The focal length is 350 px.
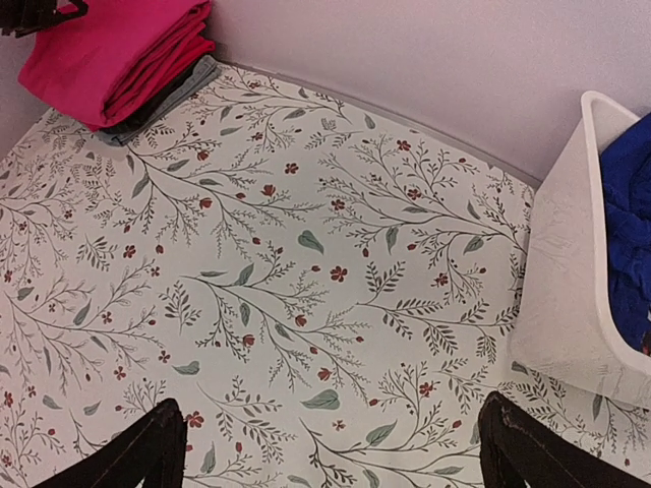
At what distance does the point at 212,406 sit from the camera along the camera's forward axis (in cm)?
28.3

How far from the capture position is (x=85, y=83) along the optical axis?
1.116 ft

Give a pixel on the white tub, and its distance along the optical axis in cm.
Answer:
[570,295], 20.9 cm

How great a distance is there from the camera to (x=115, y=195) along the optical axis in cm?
38.2

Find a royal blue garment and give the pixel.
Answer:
[631, 224]

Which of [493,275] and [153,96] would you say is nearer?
[493,275]

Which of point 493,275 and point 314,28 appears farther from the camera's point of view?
point 314,28

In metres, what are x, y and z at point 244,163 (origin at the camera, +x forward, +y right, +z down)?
(0.406, -0.100, -0.096)

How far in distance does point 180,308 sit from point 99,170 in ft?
0.814

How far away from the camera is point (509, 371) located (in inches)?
11.90

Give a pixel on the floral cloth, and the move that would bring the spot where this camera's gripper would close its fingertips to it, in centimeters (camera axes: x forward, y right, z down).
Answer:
[305,264], offset (25.6, -2.3, -2.9)

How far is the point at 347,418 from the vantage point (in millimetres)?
284

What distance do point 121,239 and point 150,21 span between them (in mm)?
298

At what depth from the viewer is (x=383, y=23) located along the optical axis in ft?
1.167

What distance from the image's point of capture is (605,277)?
0.551 feet

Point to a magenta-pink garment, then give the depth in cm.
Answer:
(97, 46), 36.4 cm

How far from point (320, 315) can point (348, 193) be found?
0.143 metres

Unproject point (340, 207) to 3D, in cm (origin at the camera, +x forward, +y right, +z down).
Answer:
(38.1, 1.4, -3.8)

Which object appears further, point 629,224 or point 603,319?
point 629,224

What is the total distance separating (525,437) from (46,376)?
1.413 feet

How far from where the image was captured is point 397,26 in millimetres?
351

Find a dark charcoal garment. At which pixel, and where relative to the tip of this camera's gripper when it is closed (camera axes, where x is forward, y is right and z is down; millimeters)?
(168, 90), offset (341, -232, -272)
